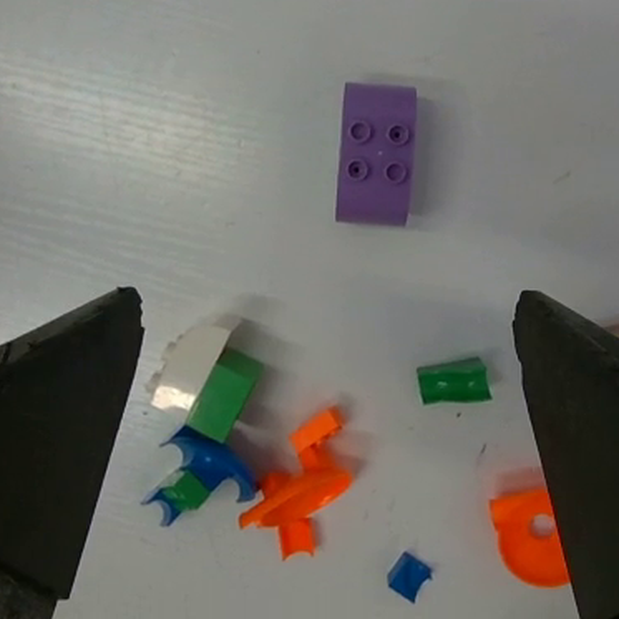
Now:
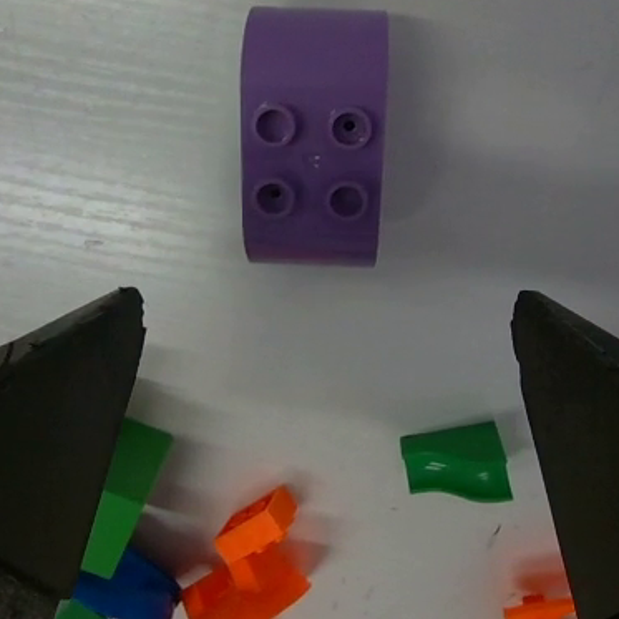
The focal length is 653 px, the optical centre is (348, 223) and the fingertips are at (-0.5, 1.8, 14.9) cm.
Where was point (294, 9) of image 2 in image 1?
[369, 84]
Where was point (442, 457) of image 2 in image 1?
[446, 377]
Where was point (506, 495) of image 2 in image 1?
[487, 396]
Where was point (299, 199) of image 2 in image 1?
[369, 171]
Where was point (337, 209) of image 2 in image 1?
[390, 176]
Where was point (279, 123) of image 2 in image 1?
[362, 130]
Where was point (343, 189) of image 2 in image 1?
[393, 165]
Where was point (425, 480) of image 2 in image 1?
[434, 395]
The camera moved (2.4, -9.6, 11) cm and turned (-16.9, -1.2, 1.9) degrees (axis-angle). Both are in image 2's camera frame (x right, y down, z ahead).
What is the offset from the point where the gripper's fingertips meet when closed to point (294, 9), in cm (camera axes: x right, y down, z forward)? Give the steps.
Same point in image 1: (369, 84)
Lens distortion: small
Without the rotation = (369, 84) rotated by (16.9, 1.2, -1.9) degrees = (377, -139)
Disparity in y = -139 − 9 = -148 px
Pixels from centre = -139 − 223 = -362 px
Depth = (focal length × move down − pixels from centre × move ahead) ÷ disparity = (653 × (-9.6) − (-362) × 11) ÷ (-148) = (-6268.8 − (-3982)) ÷ (-148) = -2286.8 ÷ (-148) = 15.5 cm
Right of the camera = (x − centre x) × depth ÷ focal length = (294 − 348) × 15.5 ÷ 653 = -1.3 cm
Down from the camera = (y − centre y) × depth ÷ focal length = (9 − 223) × 15.5 ÷ 653 = -5.1 cm
Offset = (right, down, depth) − fingertips = (-1.3, -5.1, 15.5) − (-0.5, 1.8, 14.9) = (-0.8, -6.9, 0.6) cm
Between the fingers? no
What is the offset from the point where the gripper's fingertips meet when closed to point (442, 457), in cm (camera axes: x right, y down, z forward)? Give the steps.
Same point in image 1: (446, 377)
Lens distortion: small
Without the rotation = (446, 377) rotated by (16.9, 1.2, -1.9) degrees = (459, 178)
Disparity in y = 178 − 457 = -279 px
Pixels from centre = 178 − 223 = -45 px
Depth = (focal length × move down − pixels from centre × move ahead) ÷ disparity = (653 × (-9.6) − (-45) × 11) ÷ (-279) = (-6268.8 − (-495)) ÷ (-279) = -5773.8 ÷ (-279) = 20.7 cm
Right of the camera = (x − centre x) × depth ÷ focal length = (442 − 348) × 20.7 ÷ 653 = 3.0 cm
Down from the camera = (y − centre y) × depth ÷ focal length = (457 − 223) × 20.7 ÷ 653 = 7.4 cm
Offset = (right, down, depth) − fingertips = (3.0, 7.4, 20.7) − (-0.5, 1.8, 14.9) = (3.5, 5.6, 5.8) cm
Between the fingers? no
